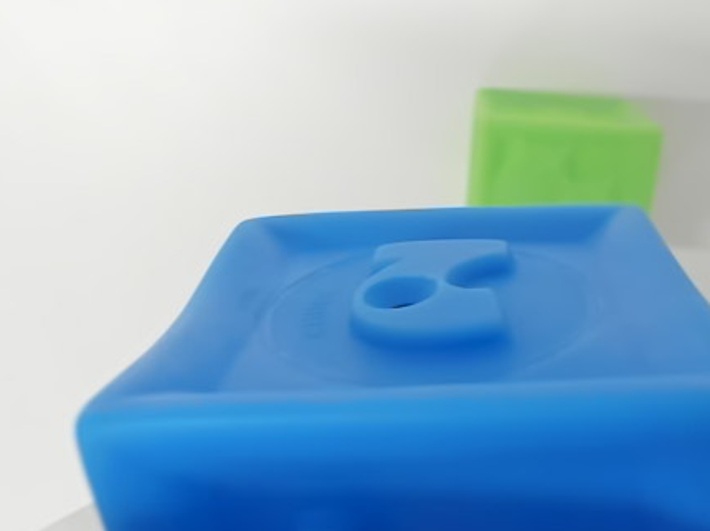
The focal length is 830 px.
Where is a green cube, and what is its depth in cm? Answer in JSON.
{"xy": [542, 147], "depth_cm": 24.9}
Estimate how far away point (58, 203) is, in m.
0.31
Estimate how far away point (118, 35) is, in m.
0.29
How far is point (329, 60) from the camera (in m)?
0.29
